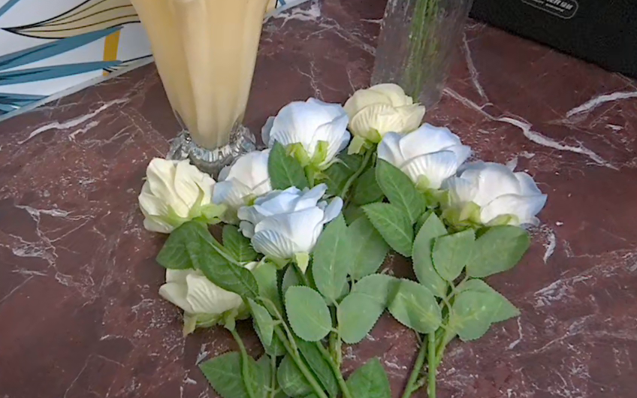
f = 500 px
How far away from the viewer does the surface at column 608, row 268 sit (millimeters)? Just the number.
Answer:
500
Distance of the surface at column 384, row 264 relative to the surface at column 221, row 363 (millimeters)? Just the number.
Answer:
166
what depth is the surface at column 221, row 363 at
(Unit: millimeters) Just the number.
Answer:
390
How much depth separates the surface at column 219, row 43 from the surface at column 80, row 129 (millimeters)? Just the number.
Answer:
155
